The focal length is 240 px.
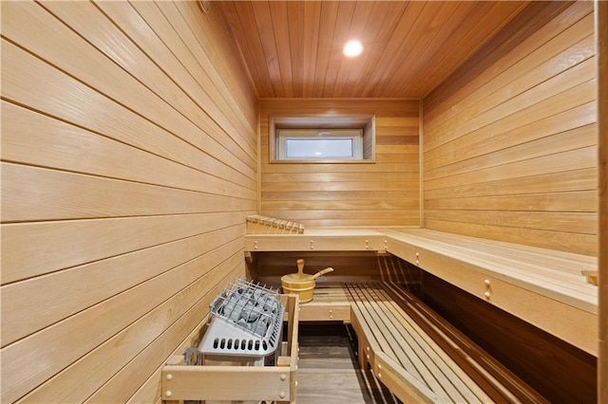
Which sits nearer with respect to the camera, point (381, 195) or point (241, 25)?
point (241, 25)

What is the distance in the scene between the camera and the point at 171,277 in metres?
0.83

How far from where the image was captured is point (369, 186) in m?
2.40

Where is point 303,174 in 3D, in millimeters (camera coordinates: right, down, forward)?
(-5, -274, 2387)

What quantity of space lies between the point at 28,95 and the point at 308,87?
6.75 ft

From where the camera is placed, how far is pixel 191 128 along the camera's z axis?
97 cm

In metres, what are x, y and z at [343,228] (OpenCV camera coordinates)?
(0.39, 0.26, 2.33)

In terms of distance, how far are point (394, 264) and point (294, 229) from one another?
120 cm

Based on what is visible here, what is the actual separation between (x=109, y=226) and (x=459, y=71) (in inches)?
93.8

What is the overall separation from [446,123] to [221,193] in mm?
1929

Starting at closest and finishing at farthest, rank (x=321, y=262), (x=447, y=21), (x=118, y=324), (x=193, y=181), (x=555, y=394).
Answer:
(x=118, y=324)
(x=193, y=181)
(x=555, y=394)
(x=447, y=21)
(x=321, y=262)

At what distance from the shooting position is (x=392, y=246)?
65.8 inches

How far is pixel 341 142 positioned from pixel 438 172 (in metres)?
1.06

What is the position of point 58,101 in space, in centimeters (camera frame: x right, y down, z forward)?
(-47, -19, 45)

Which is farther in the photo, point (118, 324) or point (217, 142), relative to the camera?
point (217, 142)

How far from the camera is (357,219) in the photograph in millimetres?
2393

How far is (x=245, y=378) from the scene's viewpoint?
0.77 metres

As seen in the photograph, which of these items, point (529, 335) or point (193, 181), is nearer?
point (193, 181)

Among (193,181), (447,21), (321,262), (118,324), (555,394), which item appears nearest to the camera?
(118,324)

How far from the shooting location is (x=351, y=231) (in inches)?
81.5

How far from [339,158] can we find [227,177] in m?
1.32

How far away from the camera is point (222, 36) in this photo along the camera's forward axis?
4.42 feet

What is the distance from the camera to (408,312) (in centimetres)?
175
